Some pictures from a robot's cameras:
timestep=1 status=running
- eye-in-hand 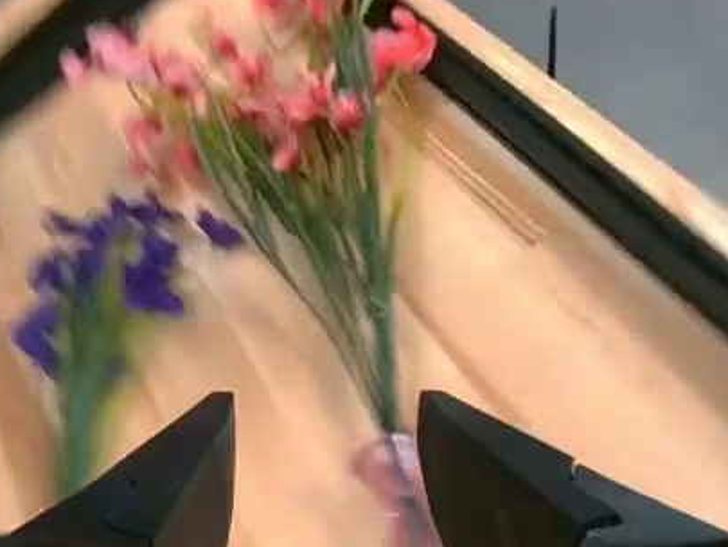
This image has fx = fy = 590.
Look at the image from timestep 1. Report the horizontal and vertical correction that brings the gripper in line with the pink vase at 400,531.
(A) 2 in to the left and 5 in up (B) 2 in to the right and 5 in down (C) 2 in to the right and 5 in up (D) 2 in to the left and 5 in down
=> B
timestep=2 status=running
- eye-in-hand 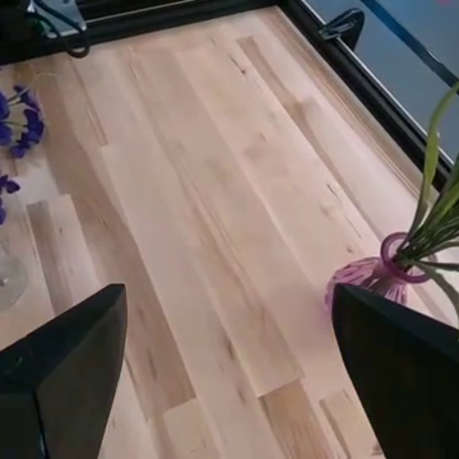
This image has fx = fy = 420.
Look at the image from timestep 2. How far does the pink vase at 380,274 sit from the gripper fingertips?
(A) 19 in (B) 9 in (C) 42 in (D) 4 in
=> B
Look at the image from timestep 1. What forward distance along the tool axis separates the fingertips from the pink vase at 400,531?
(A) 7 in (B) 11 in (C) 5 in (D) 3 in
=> C
